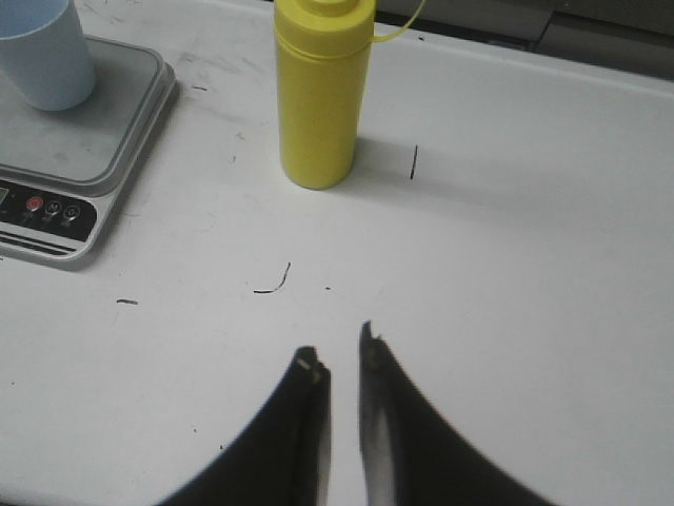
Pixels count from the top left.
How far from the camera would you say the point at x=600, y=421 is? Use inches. 14.5
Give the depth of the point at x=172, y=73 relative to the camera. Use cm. 46.2
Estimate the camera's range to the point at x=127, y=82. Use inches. 16.9
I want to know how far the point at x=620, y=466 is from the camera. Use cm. 35.5
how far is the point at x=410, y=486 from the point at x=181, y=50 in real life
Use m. 0.515
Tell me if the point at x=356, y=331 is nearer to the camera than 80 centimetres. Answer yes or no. Yes
